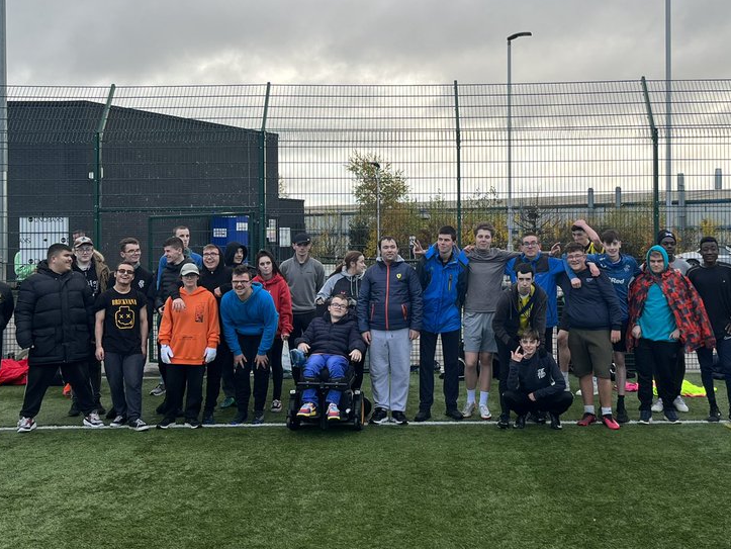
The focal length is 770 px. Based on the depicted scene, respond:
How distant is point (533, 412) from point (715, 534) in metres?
2.78

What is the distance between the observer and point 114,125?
10469 mm

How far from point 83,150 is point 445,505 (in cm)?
789

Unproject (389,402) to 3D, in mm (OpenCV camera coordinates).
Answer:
(246, 1239, 7599)

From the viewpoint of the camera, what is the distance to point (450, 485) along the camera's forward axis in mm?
5471

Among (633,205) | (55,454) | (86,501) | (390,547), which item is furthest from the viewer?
(633,205)

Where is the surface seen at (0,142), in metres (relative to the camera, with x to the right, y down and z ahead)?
(-4.90, -1.80, 10.69)

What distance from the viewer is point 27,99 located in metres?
11.1

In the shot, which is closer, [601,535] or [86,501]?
[601,535]

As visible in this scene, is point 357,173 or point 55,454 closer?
point 55,454

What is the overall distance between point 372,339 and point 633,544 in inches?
146

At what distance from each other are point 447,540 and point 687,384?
5.42 meters

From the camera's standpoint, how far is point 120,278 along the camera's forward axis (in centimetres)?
749

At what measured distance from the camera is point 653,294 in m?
7.18

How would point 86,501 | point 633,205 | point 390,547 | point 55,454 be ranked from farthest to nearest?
1. point 633,205
2. point 55,454
3. point 86,501
4. point 390,547

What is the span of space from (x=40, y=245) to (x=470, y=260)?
6400mm

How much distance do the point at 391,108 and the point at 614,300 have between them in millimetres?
4246

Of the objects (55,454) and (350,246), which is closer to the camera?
(55,454)

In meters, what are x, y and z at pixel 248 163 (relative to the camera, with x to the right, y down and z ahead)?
(-1.56, -1.50, 10.43)

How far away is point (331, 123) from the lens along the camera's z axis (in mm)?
10092

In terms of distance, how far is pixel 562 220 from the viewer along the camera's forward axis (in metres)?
9.64

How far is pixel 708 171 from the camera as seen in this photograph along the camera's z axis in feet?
31.5

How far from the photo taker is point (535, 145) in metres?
9.74
